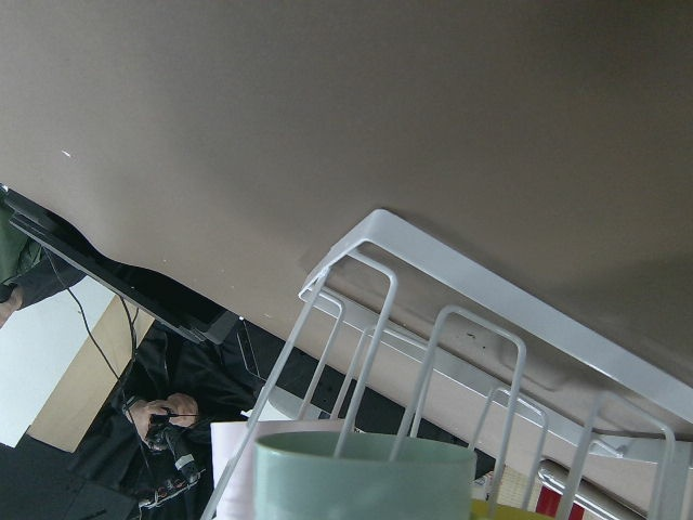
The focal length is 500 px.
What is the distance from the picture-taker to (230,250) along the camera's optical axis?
1.101ft

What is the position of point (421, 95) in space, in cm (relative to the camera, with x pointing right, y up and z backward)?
(1.9, 4.3, -13.0)

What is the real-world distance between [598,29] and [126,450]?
5.298ft

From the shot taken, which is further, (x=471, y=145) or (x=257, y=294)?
(x=257, y=294)

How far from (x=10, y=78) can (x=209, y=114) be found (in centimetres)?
12.2

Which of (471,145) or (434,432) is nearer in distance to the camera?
(471,145)

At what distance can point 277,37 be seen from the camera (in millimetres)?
134

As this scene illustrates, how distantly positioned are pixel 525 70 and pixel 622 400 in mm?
190

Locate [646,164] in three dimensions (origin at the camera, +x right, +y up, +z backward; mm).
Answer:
(70, 23, -118)

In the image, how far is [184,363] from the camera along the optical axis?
4.587 ft

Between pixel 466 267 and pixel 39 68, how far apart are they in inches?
7.72

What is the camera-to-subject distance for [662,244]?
140mm

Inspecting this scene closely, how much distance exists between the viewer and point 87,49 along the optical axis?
0.182 meters

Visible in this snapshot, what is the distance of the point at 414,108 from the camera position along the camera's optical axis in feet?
0.444

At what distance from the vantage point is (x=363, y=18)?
0.382ft

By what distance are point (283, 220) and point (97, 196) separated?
7.19 inches

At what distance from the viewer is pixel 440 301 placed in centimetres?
25.4

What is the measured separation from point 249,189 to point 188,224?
0.108 m

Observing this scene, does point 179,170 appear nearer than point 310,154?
No

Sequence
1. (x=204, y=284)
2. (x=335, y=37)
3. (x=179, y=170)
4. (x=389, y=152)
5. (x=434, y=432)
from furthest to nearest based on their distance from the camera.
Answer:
(x=434, y=432) → (x=204, y=284) → (x=179, y=170) → (x=389, y=152) → (x=335, y=37)

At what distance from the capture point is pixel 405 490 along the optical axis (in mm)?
143

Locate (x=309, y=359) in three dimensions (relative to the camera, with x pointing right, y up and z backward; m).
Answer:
(-0.044, -0.111, -0.581)

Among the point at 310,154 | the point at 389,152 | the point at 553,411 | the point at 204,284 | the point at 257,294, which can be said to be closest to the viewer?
the point at 389,152
